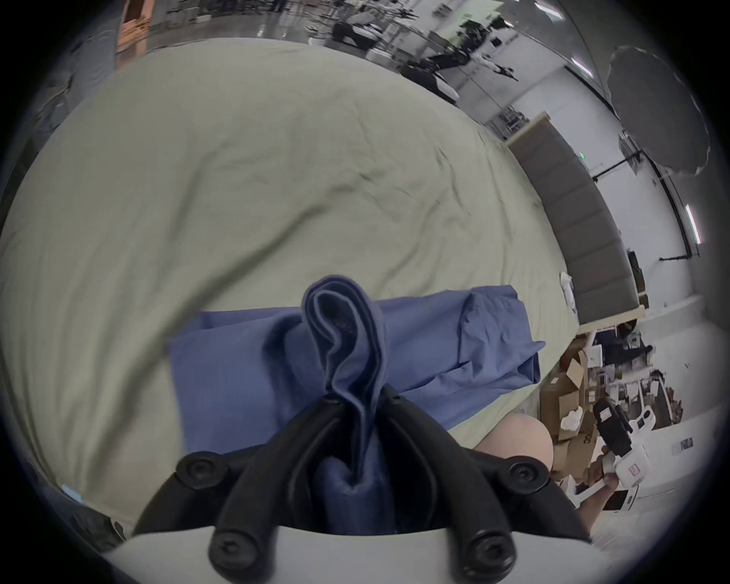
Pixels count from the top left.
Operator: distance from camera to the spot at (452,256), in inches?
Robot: 11.6
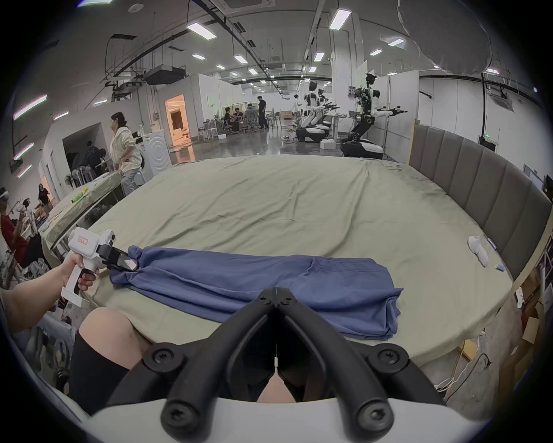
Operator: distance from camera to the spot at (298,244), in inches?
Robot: 15.0
